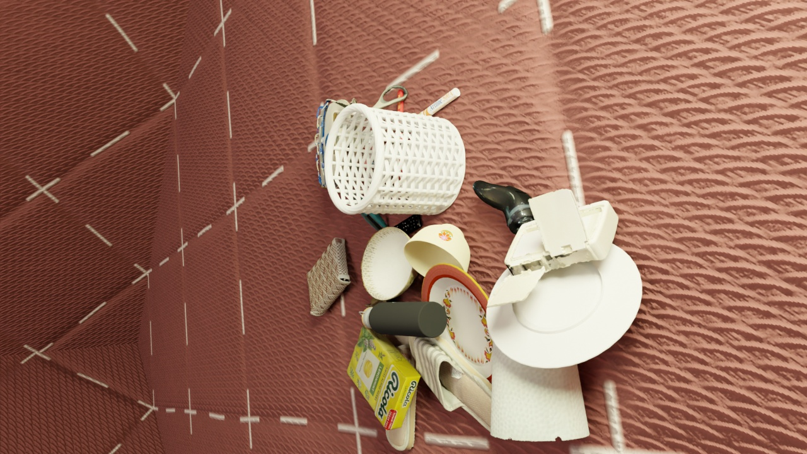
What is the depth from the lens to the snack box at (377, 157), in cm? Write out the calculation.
Edge pixels: (381, 129), (372, 194)
Real span parallel to the image plane ≈ 13.7 cm
Span in pixels = √((381 − 372)² + (194 − 129)²) = 66 px
Focal length ≈ 580 px
Distance from the camera = focal length × real span ÷ span in pixels = 580 × 13.7 ÷ 66 = 120.4 cm
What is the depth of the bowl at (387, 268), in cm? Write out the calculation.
Edge pixels: (387, 226), (387, 300)
Real span parallel to the image plane ≈ 14.4 cm
Span in pixels = 300 − 226 = 74 px
Distance from the camera = focal length × real span ÷ span in pixels = 580 × 14.4 ÷ 74 = 112.9 cm
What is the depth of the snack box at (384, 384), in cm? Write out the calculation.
Edge pixels: (363, 327), (399, 427)
Real span parallel to the image plane ≈ 20.5 cm
Span in pixels = √((399 − 363)² + (427 − 327)²) = 106 px
Distance from the camera = focal length × real span ÷ span in pixels = 580 × 20.5 ÷ 106 = 112.2 cm
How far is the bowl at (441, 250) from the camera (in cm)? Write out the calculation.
Edge pixels: (404, 250), (470, 250)
Real span parallel to the image plane ≈ 11.5 cm
Span in pixels = 470 − 404 = 66 px
Distance from the camera = focal length × real span ÷ span in pixels = 580 × 11.5 ÷ 66 = 101.1 cm
